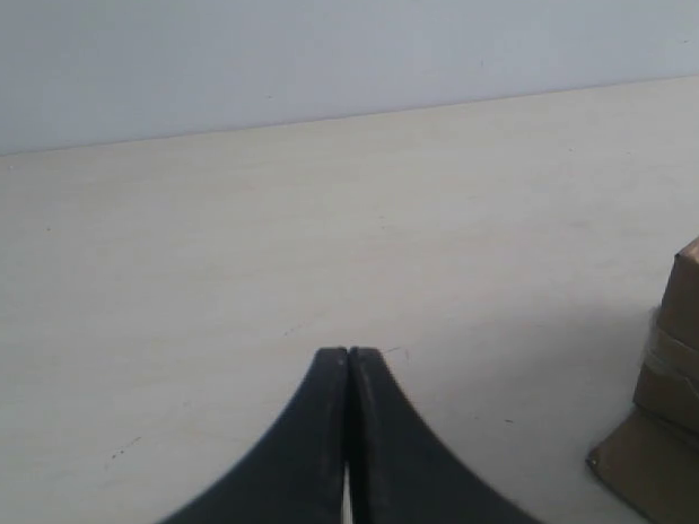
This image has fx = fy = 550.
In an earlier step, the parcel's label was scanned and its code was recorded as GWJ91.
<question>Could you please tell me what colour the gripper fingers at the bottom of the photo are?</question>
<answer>Black or very dark grey</answer>
<question>What is the distance between the camera and the spot at pixel [63, 203]?</question>
<answer>546 millimetres.</answer>
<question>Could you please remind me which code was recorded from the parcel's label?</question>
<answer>GWJ91</answer>
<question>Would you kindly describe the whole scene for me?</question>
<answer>A pale, mostly bare surface with a few small dark marks fills most of the view, with a plain bluish-grey area behind it. A brown cardboard object is partly visible at the right edge, and the dark gripper fingers reach in from the bottom centre.</answer>
<question>Can you see whether the spot at pixel [268, 162] or the box located at [680, 366] is farther from the camera?</question>
<answer>The spot at pixel [268, 162].</answer>
<question>Which one is farther, camera-wise: the spot at pixel [254, 173] or the spot at pixel [509, 198]?</question>
<answer>The spot at pixel [254, 173].</answer>
